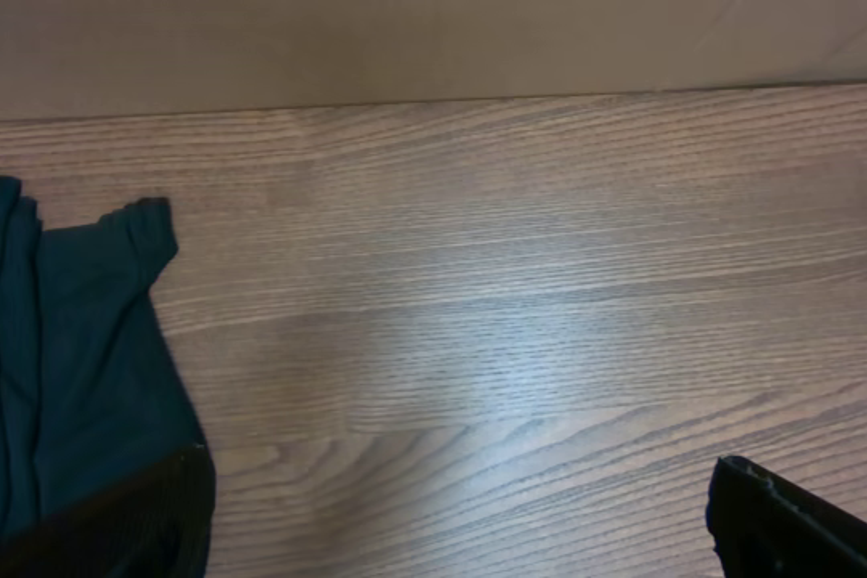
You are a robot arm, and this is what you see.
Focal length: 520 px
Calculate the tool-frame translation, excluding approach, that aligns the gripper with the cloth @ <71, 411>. 10.2 inches to the left, then 5.9 inches down.
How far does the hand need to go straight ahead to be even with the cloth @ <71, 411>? Approx. 7.9 inches.
